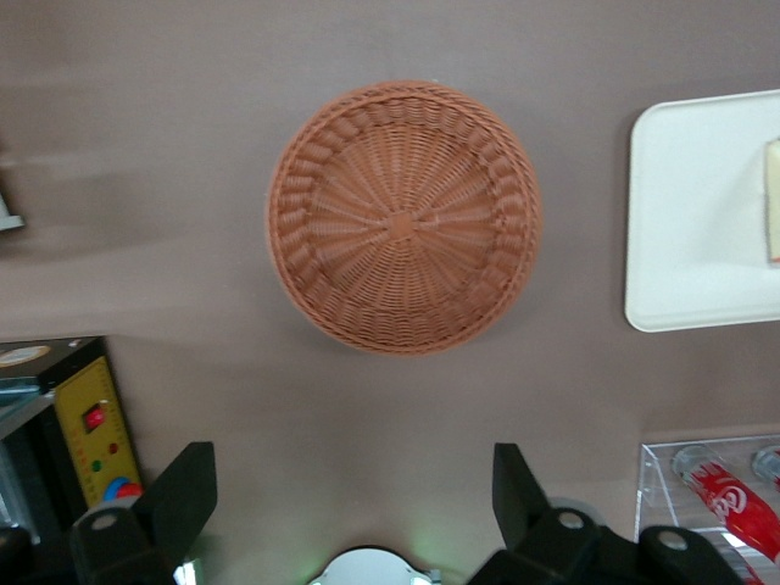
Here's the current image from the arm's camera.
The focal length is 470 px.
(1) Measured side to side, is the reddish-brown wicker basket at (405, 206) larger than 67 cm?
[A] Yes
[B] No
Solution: B
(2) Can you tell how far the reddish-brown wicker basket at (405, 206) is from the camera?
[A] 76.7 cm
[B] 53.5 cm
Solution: B
